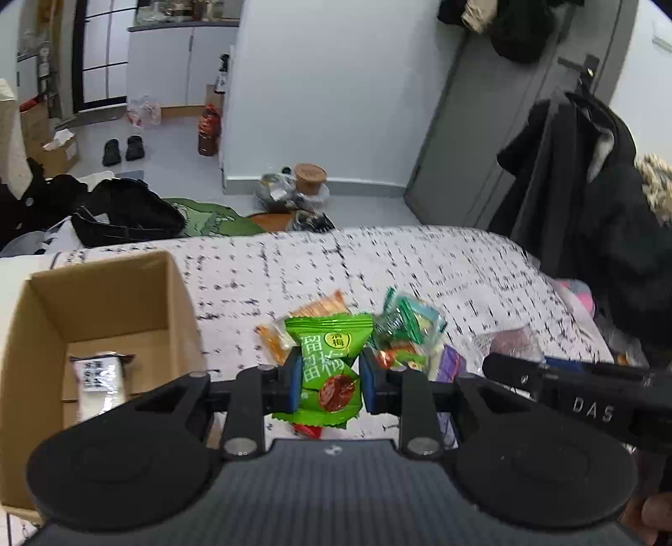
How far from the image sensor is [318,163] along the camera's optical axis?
1353 mm

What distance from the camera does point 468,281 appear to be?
40.0cm

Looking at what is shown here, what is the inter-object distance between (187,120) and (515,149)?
6.779ft

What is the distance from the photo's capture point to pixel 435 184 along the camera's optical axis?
4.481 ft

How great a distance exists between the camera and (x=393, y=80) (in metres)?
1.121

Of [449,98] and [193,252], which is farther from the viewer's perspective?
[449,98]

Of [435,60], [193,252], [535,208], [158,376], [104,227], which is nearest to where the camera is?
[158,376]

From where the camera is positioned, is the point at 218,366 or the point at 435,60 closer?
the point at 218,366

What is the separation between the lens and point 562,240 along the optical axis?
41.5 cm

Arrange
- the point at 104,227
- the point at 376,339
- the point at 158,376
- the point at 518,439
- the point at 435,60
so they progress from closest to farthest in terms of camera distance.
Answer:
the point at 518,439 → the point at 158,376 → the point at 376,339 → the point at 104,227 → the point at 435,60

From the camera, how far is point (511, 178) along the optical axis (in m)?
0.963

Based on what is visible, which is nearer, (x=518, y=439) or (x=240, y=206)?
(x=518, y=439)

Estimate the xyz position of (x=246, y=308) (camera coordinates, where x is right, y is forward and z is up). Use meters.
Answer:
(-0.094, 0.333, -0.032)

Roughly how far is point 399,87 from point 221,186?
35.95 inches

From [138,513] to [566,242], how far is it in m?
0.583

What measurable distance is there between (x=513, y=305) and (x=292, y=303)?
32.2cm

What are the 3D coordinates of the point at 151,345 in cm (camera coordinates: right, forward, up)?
(-17.5, 26.2, -6.3)

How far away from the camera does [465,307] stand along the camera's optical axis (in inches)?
15.20

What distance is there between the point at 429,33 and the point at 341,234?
117.4 centimetres

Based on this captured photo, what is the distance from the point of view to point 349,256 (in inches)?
16.10

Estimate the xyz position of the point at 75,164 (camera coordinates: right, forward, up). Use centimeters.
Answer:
(-148.0, 125.3, 66.8)

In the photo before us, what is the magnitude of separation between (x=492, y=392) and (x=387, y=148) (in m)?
1.469

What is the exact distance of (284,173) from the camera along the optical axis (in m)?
1.296
